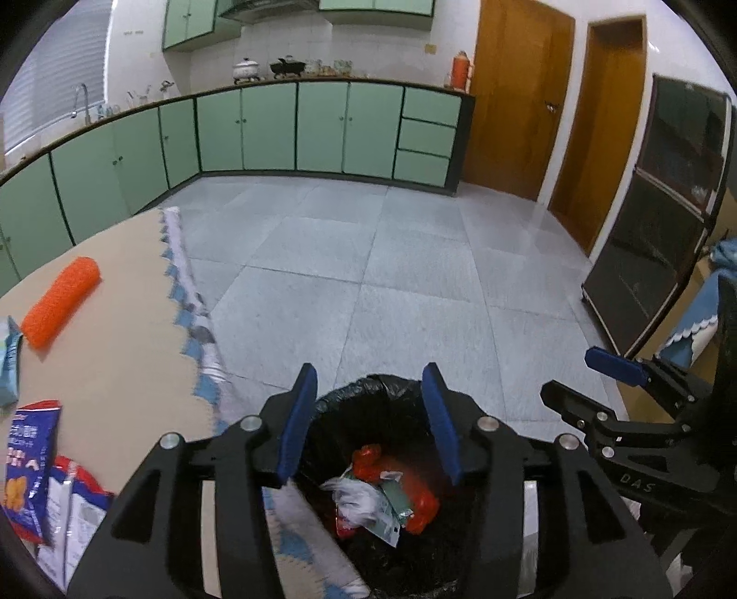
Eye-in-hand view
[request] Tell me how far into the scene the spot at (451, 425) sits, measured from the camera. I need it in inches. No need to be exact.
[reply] 3 in
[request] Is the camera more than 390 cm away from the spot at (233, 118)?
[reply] Nope
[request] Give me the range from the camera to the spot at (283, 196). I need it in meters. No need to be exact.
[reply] 1.62 m
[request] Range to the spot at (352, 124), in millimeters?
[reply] 1623 mm
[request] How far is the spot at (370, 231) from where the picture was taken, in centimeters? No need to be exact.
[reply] 135 cm
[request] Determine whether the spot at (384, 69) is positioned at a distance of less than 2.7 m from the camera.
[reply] Yep
